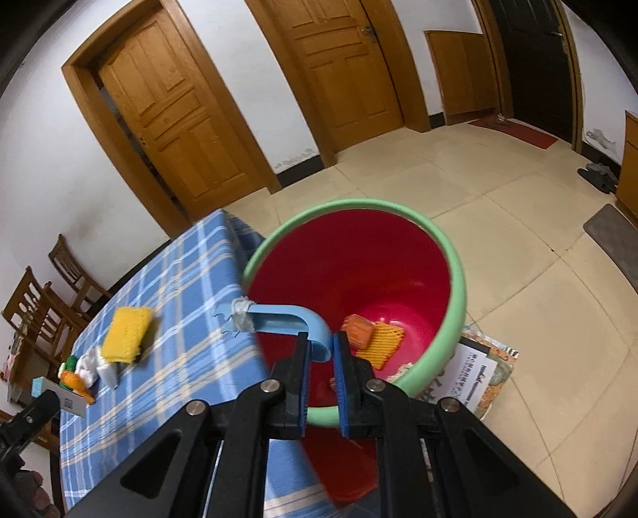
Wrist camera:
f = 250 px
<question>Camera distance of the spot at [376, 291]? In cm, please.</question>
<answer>41.0cm</answer>
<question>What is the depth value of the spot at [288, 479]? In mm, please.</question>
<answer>105mm</answer>
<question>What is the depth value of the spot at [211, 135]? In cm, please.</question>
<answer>150.0cm</answer>
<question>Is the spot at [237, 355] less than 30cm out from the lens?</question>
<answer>yes</answer>
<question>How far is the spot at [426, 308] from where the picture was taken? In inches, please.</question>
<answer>13.8in</answer>
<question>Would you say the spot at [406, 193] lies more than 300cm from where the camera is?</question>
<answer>no</answer>
